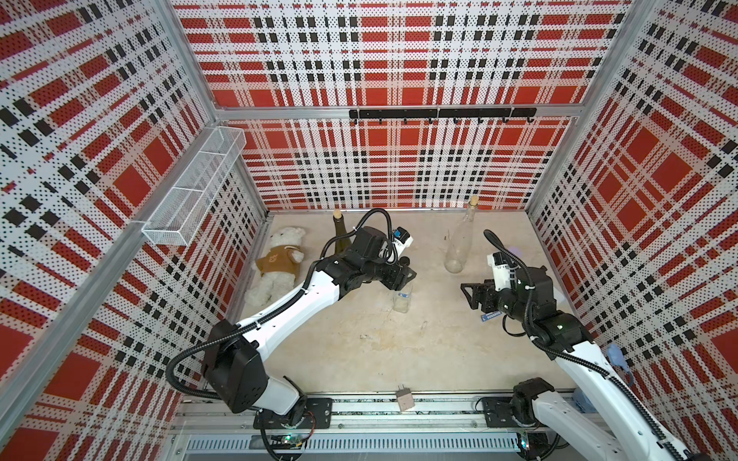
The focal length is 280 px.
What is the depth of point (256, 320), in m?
0.445
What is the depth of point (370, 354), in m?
0.861
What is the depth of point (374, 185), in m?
1.200
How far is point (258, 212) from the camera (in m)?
1.232
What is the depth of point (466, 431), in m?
0.729
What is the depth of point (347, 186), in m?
1.201
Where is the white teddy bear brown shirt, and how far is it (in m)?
(278, 269), 0.972 m
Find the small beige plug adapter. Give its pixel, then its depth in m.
(405, 400), 0.753 m
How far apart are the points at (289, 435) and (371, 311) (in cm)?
39.2
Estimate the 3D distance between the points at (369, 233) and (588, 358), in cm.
45.4
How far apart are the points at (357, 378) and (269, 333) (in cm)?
45.8
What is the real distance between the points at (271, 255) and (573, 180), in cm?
110.3
